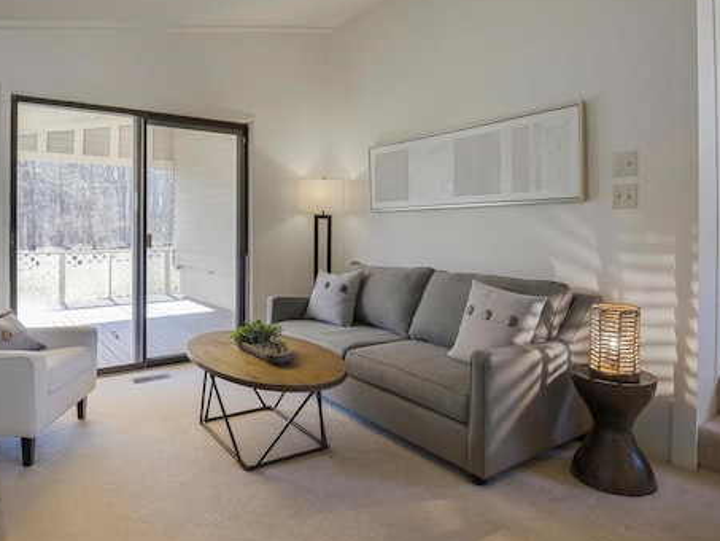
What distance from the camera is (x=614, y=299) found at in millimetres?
2809

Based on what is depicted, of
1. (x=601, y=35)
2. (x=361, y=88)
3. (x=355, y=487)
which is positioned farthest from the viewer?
(x=361, y=88)

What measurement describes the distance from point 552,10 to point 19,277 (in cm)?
396

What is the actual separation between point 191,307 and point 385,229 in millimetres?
1887

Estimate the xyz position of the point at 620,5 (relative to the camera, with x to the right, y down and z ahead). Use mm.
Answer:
(1359, -1399, 2670)

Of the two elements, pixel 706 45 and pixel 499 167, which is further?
pixel 499 167

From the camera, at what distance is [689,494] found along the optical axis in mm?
2313

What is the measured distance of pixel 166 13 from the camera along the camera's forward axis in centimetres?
339

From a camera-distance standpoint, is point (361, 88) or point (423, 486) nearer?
point (423, 486)

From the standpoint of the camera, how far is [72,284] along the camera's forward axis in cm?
359

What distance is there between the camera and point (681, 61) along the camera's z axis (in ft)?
8.08

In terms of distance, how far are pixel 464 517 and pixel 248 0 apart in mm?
3534

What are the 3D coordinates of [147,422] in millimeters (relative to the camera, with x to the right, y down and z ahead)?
(-1262, 896, 2767)

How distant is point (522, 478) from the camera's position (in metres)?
2.38

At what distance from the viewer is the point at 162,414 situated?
290cm

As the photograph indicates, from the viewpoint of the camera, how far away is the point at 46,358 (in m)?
2.33

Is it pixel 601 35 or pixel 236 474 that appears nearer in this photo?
pixel 236 474

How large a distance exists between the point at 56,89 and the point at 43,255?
1219mm

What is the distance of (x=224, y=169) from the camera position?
4276 mm

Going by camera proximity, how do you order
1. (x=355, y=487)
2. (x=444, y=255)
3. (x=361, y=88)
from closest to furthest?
(x=355, y=487), (x=444, y=255), (x=361, y=88)

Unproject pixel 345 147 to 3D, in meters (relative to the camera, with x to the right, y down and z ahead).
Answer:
(-0.15, -1.16, 4.51)

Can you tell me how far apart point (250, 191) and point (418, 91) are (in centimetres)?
167

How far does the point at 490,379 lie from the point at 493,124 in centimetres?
179
